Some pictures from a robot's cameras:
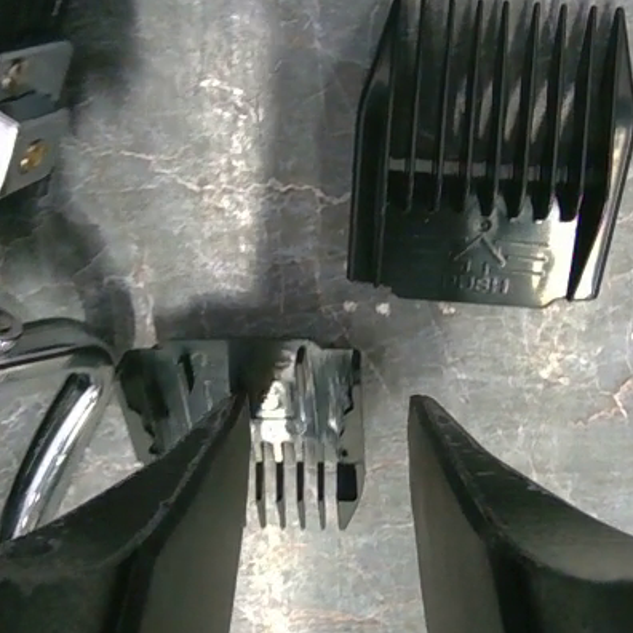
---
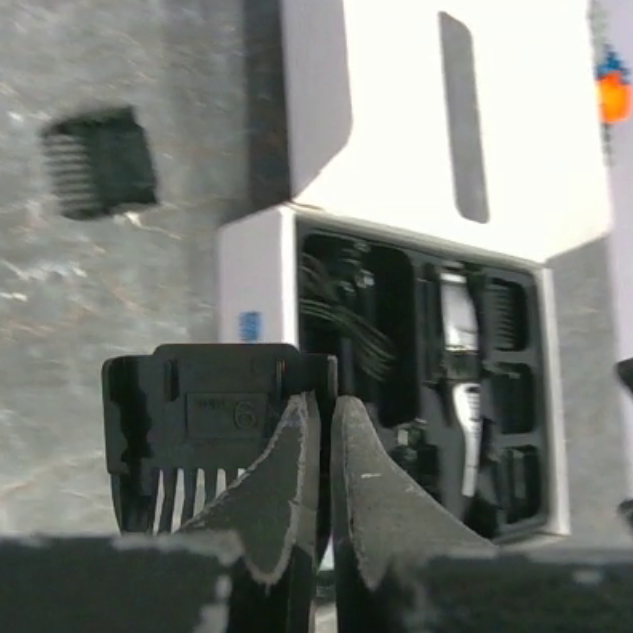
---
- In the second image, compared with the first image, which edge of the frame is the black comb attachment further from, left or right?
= right
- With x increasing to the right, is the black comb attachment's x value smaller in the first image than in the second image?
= no
